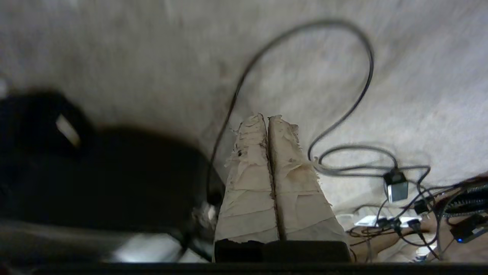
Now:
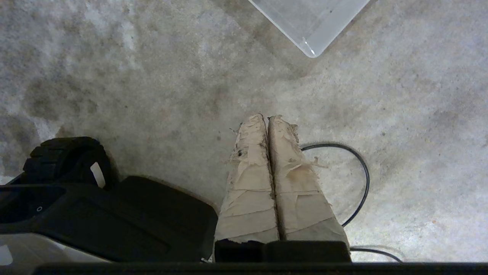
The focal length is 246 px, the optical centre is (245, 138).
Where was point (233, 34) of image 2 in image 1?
out of view
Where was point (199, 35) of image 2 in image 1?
out of view
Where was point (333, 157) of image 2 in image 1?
[331, 42]
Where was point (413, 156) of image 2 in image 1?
[430, 33]
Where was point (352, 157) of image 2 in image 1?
[355, 40]
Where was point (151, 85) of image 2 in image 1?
out of view
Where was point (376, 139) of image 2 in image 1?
[388, 12]
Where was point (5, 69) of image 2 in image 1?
out of view
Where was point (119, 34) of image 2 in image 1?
out of view
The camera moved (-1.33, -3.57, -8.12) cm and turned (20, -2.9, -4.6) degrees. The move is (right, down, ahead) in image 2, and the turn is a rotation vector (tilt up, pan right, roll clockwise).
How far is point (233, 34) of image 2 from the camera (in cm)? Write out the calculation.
Same point in image 1: out of view, so can't triangulate
Depth ~ 37.2 cm
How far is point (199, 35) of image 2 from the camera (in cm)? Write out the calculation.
Same point in image 1: out of view, so can't triangulate
Depth ~ 37.5 cm
